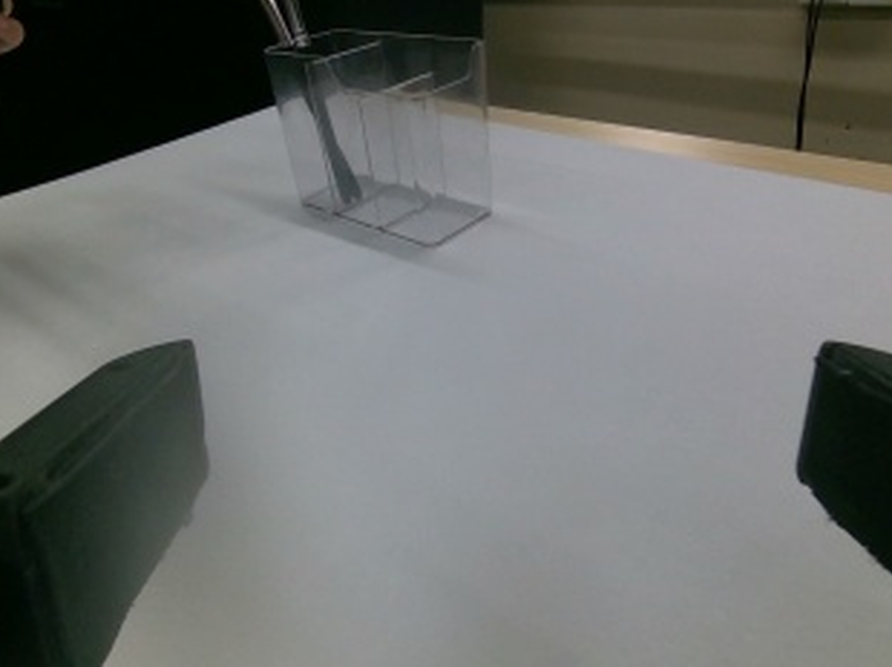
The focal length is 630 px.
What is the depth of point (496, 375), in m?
0.259
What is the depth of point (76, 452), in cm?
6.2
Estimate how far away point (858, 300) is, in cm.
27.7
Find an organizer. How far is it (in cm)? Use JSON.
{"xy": [381, 93], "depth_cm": 32.1}
